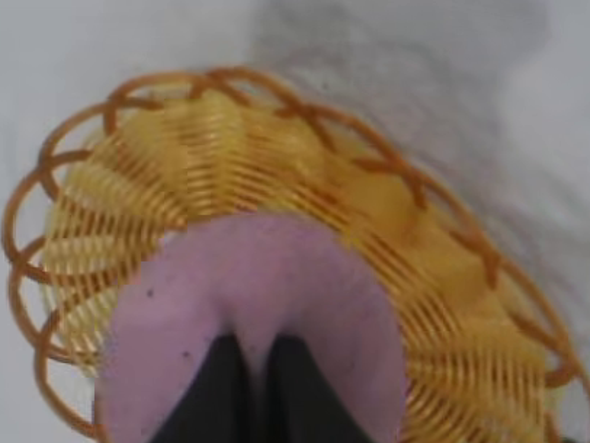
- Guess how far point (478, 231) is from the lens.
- ~20.1 centimeters
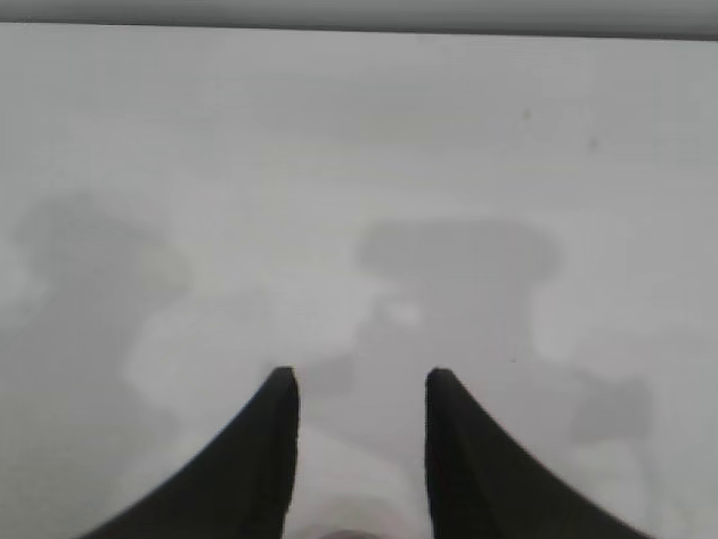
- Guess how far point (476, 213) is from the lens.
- ~29.4 centimeters
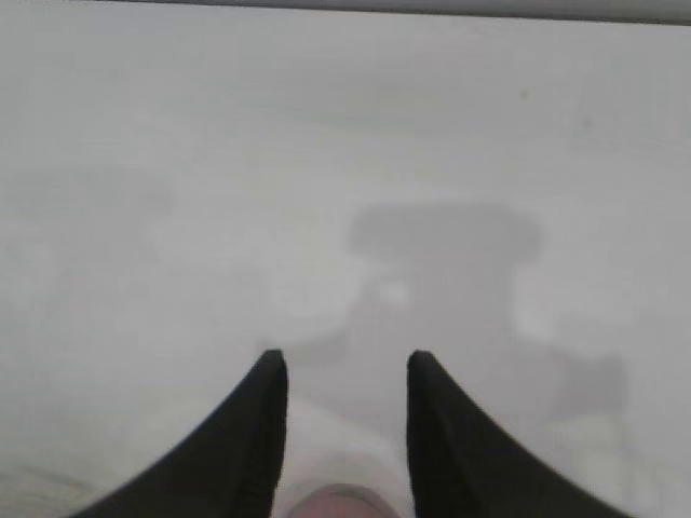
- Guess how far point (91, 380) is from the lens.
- ~30.9 centimeters
